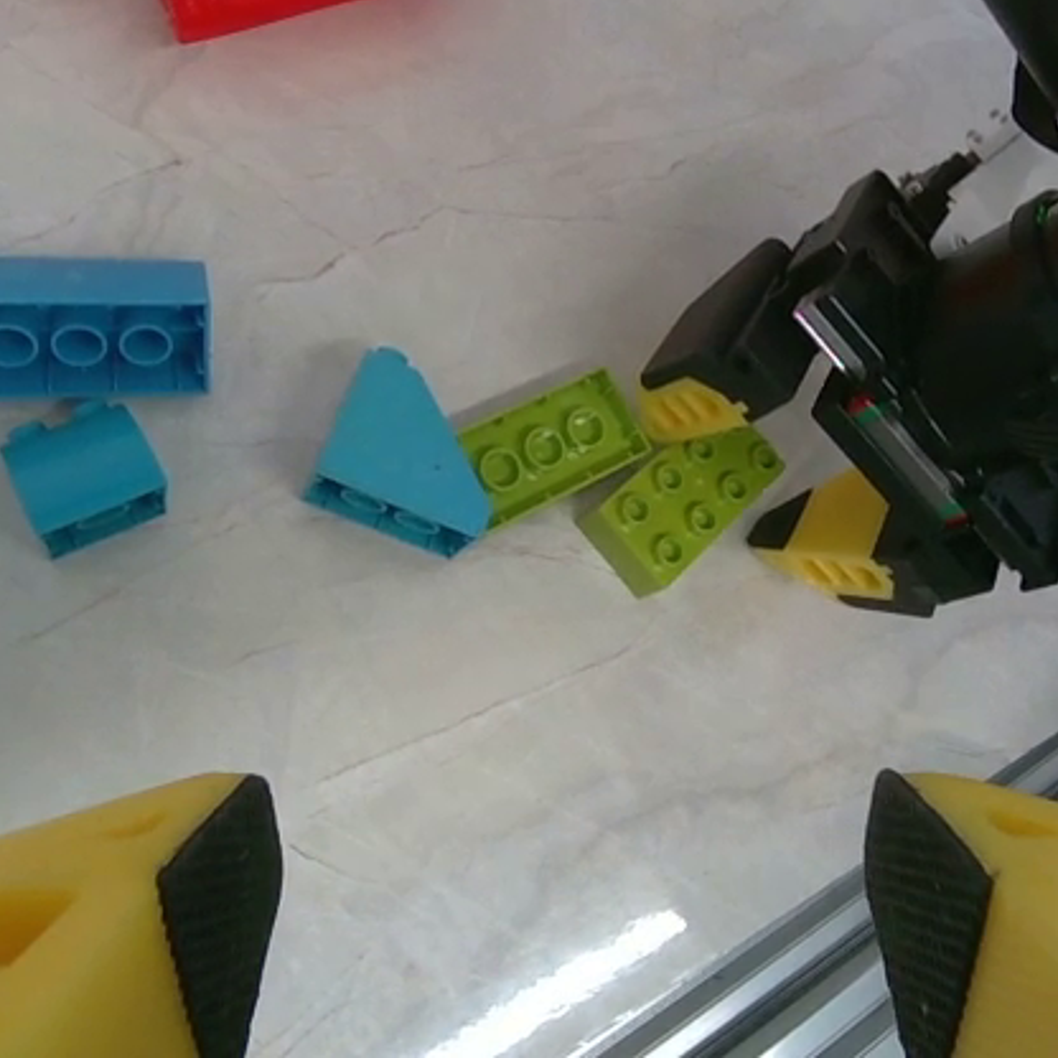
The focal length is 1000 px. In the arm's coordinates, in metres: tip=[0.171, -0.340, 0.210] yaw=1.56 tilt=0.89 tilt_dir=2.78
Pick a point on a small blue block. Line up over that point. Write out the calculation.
Small blue block: pixel (395, 474)
Going straight down, the gripper lands at: (280, 828)
Offset right in the image ≈ 0.017 m
Offset up in the image ≈ 0.088 m
Image right, in the arm's axes = (cos(yaw), sin(yaw)) = (cos(1.56), sin(1.56)) = (0.011, 1.000)
Image up, in the arm's axes = (-sin(yaw), cos(yaw)) = (-1.000, 0.011)
Move = offset right × image right + offset up × image up = 0.017 × (0.011, 1.000) + 0.088 × (-1.000, 0.011) = (-0.088, 0.018) m
Goal = tip + move = (0.171, -0.340) + (-0.088, 0.018) = (0.083, -0.322) m
Length of the move = √((-0.088)² + 0.018²) = 0.090 m
Lined up already (within 0.02 m)? 0.090 ≥ 0.02, so no
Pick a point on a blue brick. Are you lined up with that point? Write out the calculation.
Blue brick: pixel (85, 474)
Going straight down, the gripper lands at: (280, 828)
Offset right in the image ≈ -0.058 m
Offset up in the image ≈ 0.080 m
Image right, in the arm's axes = (cos(yaw), sin(yaw)) = (cos(1.56), sin(1.56)) = (0.011, 1.000)
Image up, in the arm's axes = (-sin(yaw), cos(yaw)) = (-1.000, 0.011)
Move = offset right × image right + offset up × image up = -0.058 × (0.011, 1.000) + 0.080 × (-1.000, 0.011) = (-0.081, -0.057) m
Goal = tip + move = (0.171, -0.340) + (-0.081, -0.057) = (0.090, -0.397) m
Length of the move = √((-0.081)² + (-0.057)²) = 0.099 m
Lined up (within 0.02 m)? 0.099 ≥ 0.02, so no
